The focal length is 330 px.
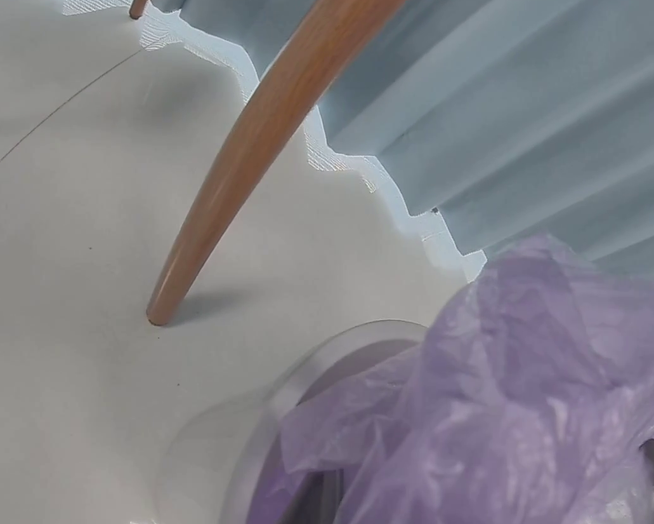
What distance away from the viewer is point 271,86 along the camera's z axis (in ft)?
0.448

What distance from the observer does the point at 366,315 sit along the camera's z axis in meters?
0.521

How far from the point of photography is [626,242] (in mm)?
582

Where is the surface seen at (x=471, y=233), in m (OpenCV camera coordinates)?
(0.330, -0.070, 0.716)

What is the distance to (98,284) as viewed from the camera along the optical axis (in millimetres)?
296

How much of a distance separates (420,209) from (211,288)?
465 mm

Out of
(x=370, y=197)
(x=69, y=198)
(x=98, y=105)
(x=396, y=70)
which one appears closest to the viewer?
(x=69, y=198)

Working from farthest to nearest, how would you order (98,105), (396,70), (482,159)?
1. (482,159)
2. (396,70)
3. (98,105)

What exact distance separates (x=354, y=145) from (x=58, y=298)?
0.538 m

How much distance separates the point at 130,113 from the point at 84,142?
0.086 meters

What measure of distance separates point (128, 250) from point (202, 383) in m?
0.167

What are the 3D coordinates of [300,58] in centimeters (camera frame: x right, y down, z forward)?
(-1.1, -8.4, 12.4)

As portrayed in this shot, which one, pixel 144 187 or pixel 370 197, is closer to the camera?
pixel 144 187

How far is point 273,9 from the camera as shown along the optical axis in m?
0.510

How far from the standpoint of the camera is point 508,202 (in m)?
0.648

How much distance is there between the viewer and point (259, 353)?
0.379 m

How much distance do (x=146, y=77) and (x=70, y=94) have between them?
12.5 centimetres

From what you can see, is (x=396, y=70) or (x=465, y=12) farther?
(x=396, y=70)

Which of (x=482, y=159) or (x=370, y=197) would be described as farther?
(x=370, y=197)

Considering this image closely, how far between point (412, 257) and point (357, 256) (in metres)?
0.166

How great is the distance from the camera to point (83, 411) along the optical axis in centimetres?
23.9

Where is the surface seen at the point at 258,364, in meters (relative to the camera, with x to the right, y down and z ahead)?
(-0.082, 0.120, 0.372)

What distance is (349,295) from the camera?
20.26 inches
